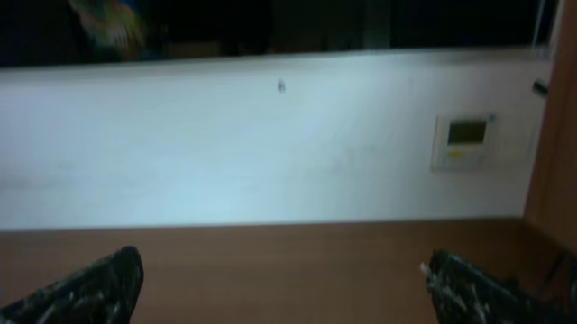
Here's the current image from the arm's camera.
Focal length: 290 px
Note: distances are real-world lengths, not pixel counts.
Prompt: The point at (x=359, y=211) and the point at (x=416, y=209): distance?
Response: The direct distance between the point at (x=359, y=211) and the point at (x=416, y=209) works out to 13.9 centimetres.

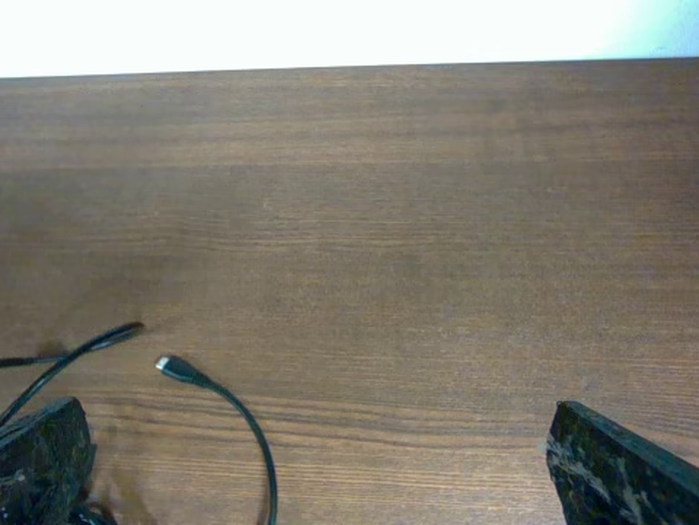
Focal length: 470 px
Prompt: The point at (x=230, y=86) and the point at (x=300, y=390): distance?
Response: The direct distance between the point at (x=230, y=86) and the point at (x=300, y=390) works out to 36.6 centimetres.

